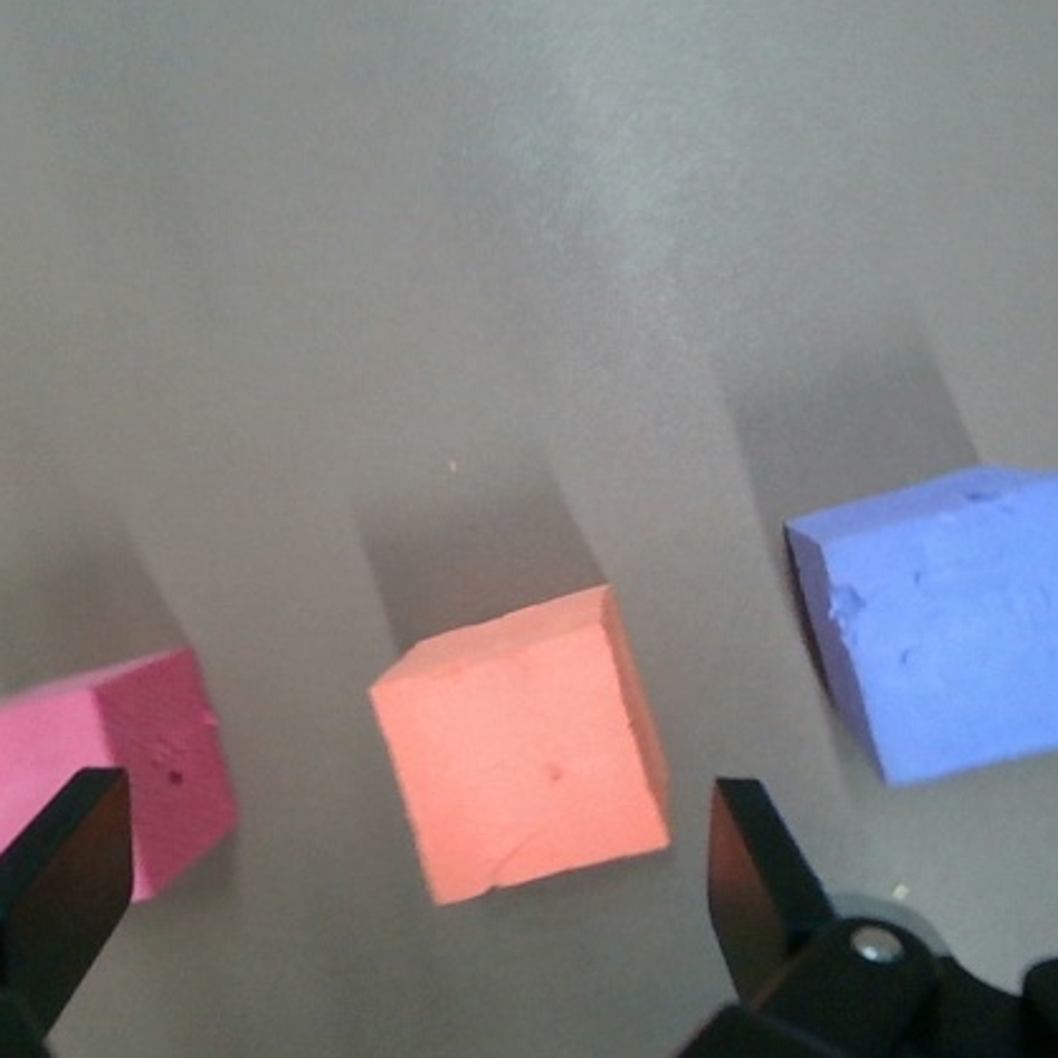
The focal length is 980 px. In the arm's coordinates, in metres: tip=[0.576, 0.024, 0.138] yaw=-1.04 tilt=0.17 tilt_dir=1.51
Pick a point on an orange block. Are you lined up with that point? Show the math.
Orange block: at (522, 742)
Where the gripper would land: (493, 707)
Offset right in the picture ≈ 0.007 m
Offset up in the picture ≈ -0.009 m
Picture right, in the arm's axes = (cos(yaw), sin(yaw)) = (cos(-1.04), sin(-1.04)) = (0.506, -0.862)
Picture up, in the arm's axes = (-sin(yaw), cos(yaw)) = (0.862, 0.506)
Move = offset right × picture right + offset up × picture up = 0.007 × (0.506, -0.862) + (-0.009) × (0.862, 0.506) = (-0.004, -0.011) m
New position = tip + move = (0.576, 0.024) + (-0.004, -0.011) = (0.572, 0.013) m
Distance to move = √((-0.004)² + (-0.011)²) = 0.012 m
Lined up (within 0.02 m)? 0.012 < 0.02, so yes
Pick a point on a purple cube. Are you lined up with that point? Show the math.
Purple cube: at (965, 621)
Where the gripper would land: (493, 707)
Offset right in the picture ≈ 0.113 m
Offset up in the picture ≈ 0.023 m
Picture right, in the arm's axes = (cos(yaw), sin(yaw)) = (cos(-1.04), sin(-1.04)) = (0.506, -0.862)
Picture up, in the arm's axes = (-sin(yaw), cos(yaw)) = (0.862, 0.506)
Move = offset right × picture right + offset up × picture up = 0.113 × (0.506, -0.862) + 0.023 × (0.862, 0.506) = (0.077, -0.086) m
New position = tip + move = (0.576, 0.024) + (0.077, -0.086) = (0.653, -0.062) m
Distance to move = √(0.077² + (-0.086)²) = 0.115 m
Lined up (within 0.02 m)? 0.115 ≥ 0.02, so no
